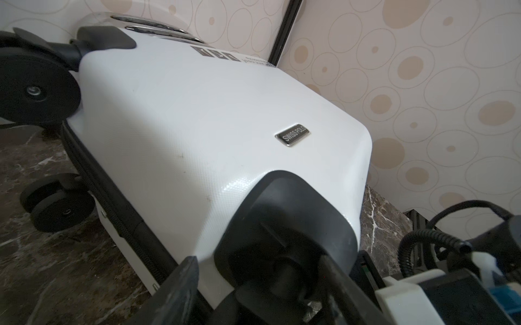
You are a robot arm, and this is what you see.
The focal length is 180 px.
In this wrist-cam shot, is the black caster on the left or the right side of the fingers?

left

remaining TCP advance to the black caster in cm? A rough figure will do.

about 11 cm

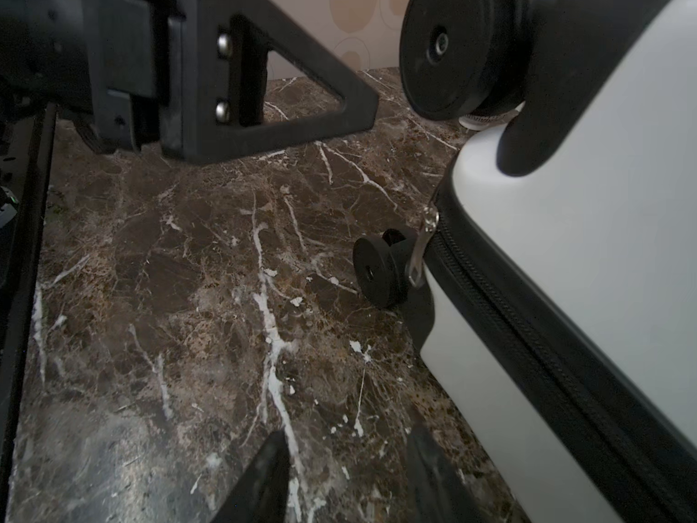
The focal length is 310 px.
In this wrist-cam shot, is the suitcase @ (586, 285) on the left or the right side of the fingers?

right

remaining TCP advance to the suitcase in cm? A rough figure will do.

about 3 cm

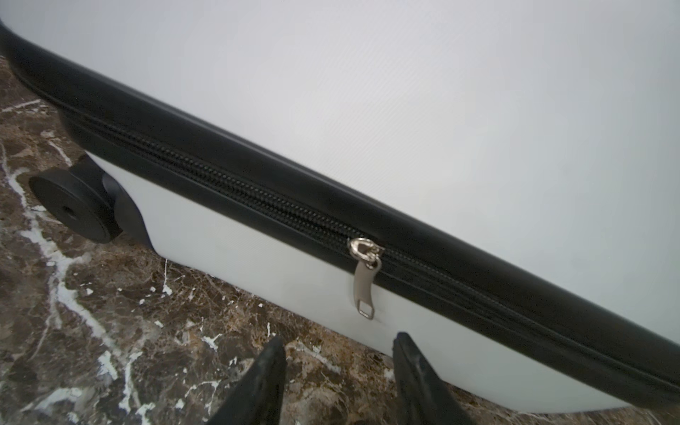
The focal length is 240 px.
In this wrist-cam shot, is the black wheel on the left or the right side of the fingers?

left

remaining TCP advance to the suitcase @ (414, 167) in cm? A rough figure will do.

about 2 cm

